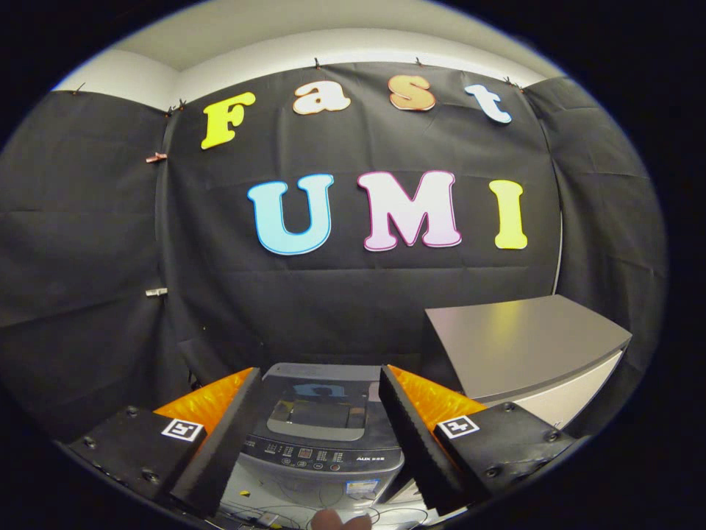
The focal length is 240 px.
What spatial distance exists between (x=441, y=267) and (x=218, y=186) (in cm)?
95.4

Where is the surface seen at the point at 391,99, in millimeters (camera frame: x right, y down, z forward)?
(190, -791, 764)

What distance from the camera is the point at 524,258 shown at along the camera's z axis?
0.798 meters

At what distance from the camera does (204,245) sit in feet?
2.846

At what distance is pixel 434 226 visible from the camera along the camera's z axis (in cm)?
82.2

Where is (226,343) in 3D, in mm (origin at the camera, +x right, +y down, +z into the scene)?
(-561, 406, 926)

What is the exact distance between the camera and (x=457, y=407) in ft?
0.287

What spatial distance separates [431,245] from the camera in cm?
83.2

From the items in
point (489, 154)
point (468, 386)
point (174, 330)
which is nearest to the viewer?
point (468, 386)

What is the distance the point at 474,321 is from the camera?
1.311 ft

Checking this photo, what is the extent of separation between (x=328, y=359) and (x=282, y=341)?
0.204 meters

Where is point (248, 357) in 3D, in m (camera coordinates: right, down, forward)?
(-0.458, 0.477, 0.935)

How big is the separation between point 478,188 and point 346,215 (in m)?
0.520

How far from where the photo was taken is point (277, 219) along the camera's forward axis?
2.761 feet

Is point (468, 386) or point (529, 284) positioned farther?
point (529, 284)

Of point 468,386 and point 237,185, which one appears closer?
point 468,386

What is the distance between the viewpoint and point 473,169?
77.8 centimetres

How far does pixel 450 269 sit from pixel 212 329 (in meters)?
1.039

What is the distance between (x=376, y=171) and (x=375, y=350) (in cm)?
76.9

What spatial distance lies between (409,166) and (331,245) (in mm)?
444

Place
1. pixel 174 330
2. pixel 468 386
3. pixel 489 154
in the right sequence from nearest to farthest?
pixel 468 386
pixel 489 154
pixel 174 330

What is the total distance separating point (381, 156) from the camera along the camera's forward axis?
2.631 feet

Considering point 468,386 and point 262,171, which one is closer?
point 468,386
